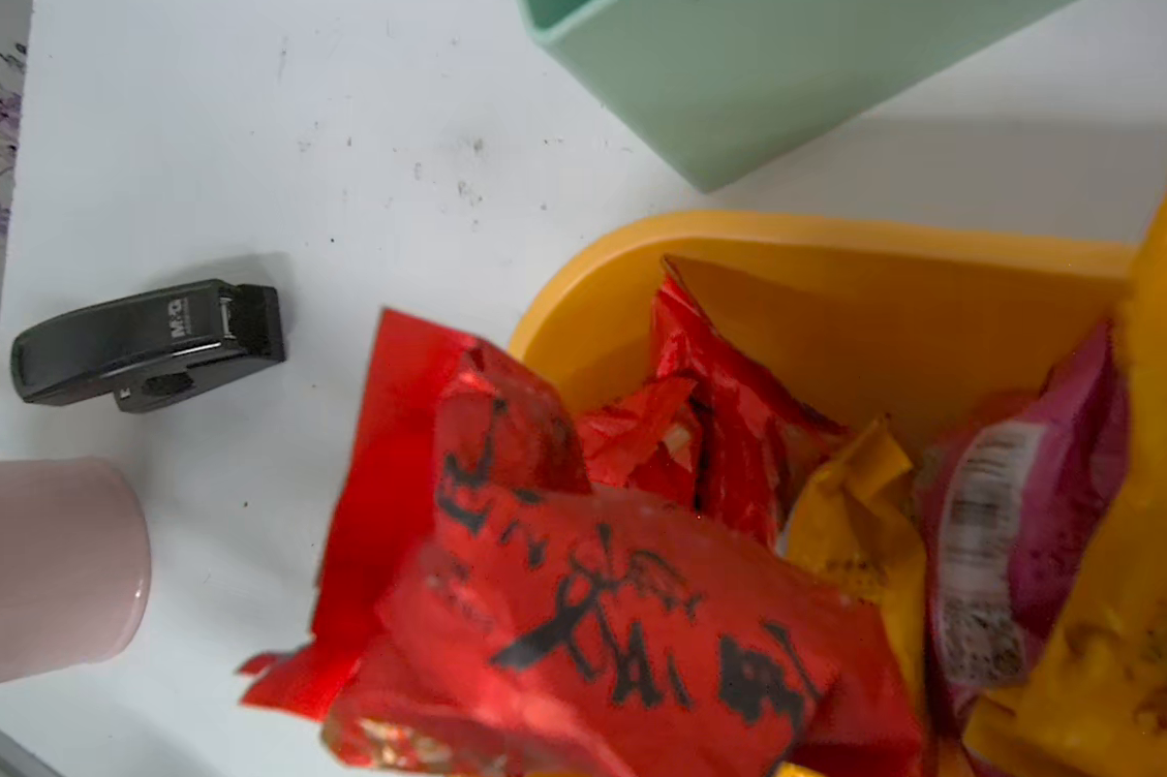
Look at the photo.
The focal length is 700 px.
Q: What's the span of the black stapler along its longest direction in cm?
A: The estimated length of the black stapler is 11.1cm.
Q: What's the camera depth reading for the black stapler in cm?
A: Relative to the camera, the black stapler sits at a depth of 26.2cm.
